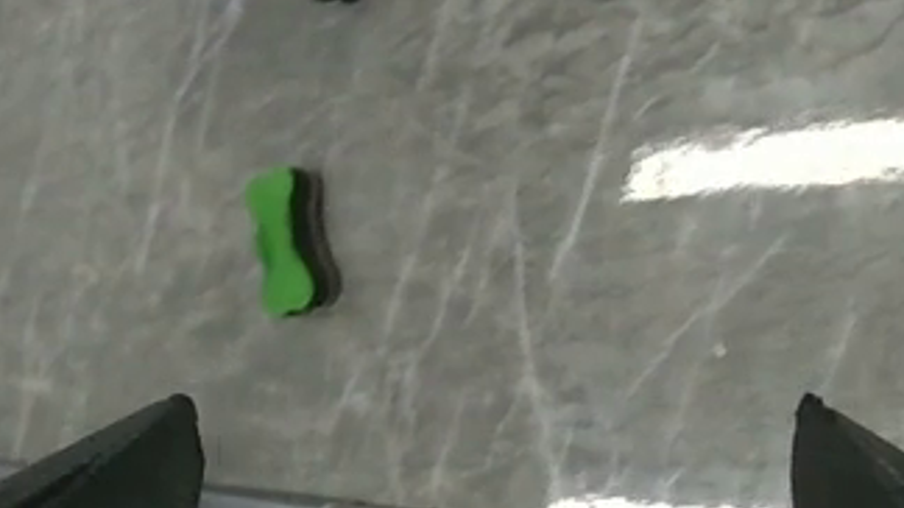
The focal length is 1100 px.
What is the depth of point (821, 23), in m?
0.407
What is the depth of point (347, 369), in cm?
54.2
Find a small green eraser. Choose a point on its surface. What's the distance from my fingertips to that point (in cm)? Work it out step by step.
Where the fingertips would meet: at (490, 426), depth ≈ 14.9 cm
Small green eraser: at (299, 280), depth ≈ 53.4 cm
Forward = object depth − fingertip depth = 53.4 − 14.9 = 38.5 cm
Right of the fingertips ≈ -10.7 cm
Down from the fingertips ≈ -2.3 cm
Straight-line distance = √(forward² + right² + down²) = √(38.5² + (-10.7)² + (-2.3)²) = 40.0 cm
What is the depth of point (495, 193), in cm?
49.2
